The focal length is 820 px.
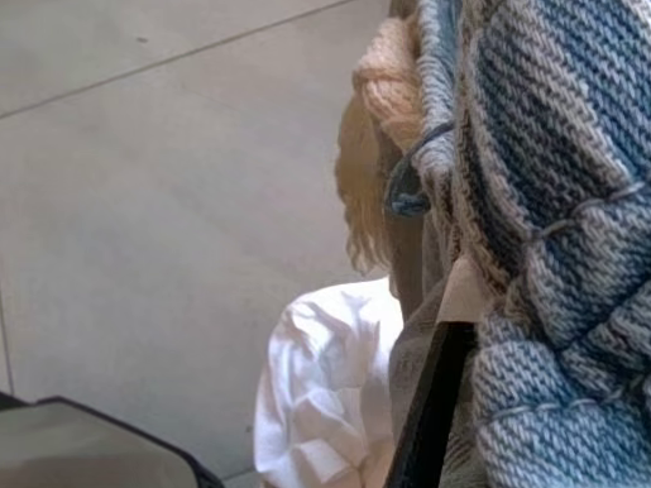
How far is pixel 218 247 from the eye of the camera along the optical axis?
3.595ft

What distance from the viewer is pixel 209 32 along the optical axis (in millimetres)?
1278

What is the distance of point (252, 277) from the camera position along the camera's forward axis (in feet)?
3.481

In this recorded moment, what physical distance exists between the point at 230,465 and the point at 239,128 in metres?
0.472

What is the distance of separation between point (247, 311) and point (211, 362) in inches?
2.92

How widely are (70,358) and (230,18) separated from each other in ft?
1.790

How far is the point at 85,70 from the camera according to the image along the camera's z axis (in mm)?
1291

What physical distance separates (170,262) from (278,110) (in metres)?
0.259

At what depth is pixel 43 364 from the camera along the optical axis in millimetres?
1075

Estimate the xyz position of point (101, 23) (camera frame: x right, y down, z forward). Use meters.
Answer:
(-0.321, -0.325, 1.329)

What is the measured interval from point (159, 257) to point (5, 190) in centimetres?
25.9

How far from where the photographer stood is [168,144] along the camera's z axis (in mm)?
1191

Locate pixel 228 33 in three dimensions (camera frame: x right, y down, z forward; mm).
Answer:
(-133, -305, 1268)

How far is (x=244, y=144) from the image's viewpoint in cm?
116.4

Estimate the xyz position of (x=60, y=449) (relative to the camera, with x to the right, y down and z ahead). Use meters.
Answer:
(-0.215, 0.172, 0.722)

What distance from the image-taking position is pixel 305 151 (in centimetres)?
113.7

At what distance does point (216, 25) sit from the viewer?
1281mm

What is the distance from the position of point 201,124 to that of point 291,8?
0.230 metres
